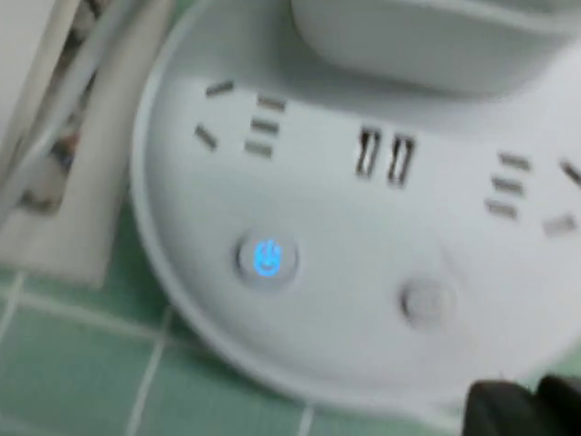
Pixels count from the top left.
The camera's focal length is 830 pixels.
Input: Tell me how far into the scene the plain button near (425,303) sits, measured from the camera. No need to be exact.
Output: 21 centimeters
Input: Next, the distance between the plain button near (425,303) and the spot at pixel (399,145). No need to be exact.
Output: 4 centimeters
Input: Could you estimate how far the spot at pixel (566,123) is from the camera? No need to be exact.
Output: 22 centimeters
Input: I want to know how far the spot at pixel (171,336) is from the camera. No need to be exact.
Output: 25 centimeters
